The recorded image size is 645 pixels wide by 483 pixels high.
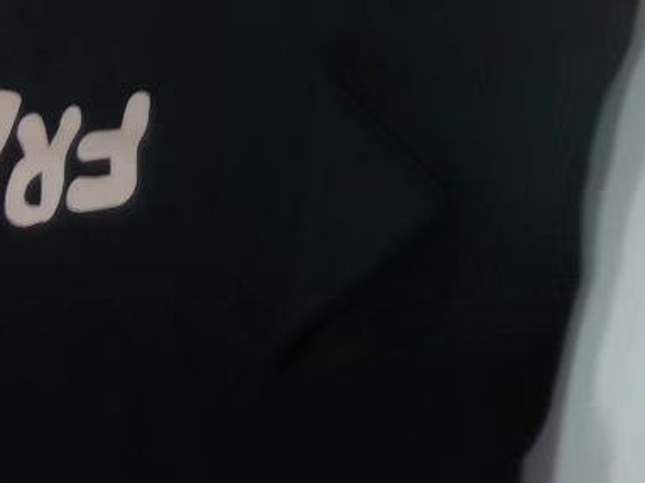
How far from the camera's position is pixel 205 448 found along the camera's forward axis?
319 millimetres

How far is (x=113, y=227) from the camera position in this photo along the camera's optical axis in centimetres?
37.6

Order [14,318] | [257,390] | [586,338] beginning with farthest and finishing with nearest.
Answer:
1. [14,318]
2. [257,390]
3. [586,338]

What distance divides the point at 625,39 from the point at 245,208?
5.19 inches

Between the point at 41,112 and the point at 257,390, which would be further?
the point at 41,112

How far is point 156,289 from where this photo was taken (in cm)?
35.3

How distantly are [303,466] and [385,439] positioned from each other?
0.028 m

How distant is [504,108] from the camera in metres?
0.301

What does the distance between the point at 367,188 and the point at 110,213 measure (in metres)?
0.110

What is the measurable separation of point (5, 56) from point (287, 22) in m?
0.152

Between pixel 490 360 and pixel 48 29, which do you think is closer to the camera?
pixel 490 360

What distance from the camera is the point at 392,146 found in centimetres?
31.9

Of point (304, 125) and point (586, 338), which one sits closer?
point (586, 338)

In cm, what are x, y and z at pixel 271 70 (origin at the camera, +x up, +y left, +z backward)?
(6.0, 1.8, -35.9)

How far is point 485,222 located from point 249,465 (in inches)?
4.01

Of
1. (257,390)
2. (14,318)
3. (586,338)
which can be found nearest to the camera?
(586,338)

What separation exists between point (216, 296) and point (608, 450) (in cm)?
14.0

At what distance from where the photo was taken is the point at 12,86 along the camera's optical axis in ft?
1.441

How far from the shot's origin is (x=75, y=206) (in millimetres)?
391

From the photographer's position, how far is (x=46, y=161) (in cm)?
40.9

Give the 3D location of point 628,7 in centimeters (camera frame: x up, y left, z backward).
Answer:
(6.6, -8.6, -29.0)

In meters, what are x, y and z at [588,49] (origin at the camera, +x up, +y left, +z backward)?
(0.055, -0.076, -0.293)

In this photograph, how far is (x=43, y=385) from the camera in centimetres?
36.7
